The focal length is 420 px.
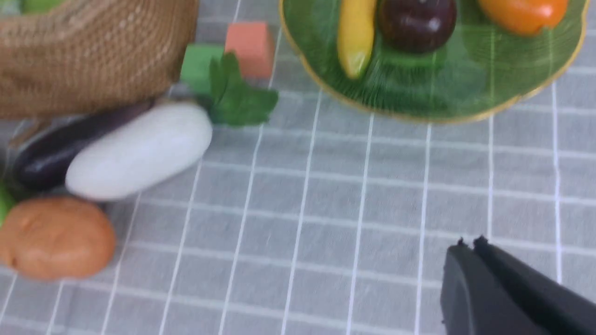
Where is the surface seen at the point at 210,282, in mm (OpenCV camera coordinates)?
(-78, 87, 342)

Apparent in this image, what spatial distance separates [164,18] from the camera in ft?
1.167

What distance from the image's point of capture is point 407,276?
1.051 ft

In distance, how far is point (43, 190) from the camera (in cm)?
37.3

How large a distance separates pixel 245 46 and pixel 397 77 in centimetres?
13.7

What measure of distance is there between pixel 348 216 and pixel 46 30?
0.258 m

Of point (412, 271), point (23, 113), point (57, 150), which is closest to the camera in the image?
point (412, 271)

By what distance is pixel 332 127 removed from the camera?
0.372 m

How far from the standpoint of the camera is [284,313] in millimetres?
325

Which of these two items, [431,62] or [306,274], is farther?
[431,62]

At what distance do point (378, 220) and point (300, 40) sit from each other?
0.172 metres

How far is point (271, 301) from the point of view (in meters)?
0.330

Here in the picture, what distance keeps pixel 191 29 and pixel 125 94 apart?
0.300 feet

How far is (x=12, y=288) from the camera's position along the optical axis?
368 mm

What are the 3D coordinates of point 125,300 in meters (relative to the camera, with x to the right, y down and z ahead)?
(-0.149, 0.103, 0.348)

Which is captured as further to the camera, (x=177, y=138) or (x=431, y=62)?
(x=431, y=62)

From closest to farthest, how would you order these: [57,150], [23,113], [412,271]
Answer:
[412,271] < [57,150] < [23,113]

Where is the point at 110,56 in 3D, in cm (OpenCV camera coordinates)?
(-15.7, -9.4, 33.9)

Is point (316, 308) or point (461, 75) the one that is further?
point (461, 75)

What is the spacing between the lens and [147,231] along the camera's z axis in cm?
36.6

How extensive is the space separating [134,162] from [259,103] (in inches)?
4.70

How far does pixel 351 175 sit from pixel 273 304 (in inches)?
4.79

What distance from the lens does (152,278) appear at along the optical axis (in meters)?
0.351
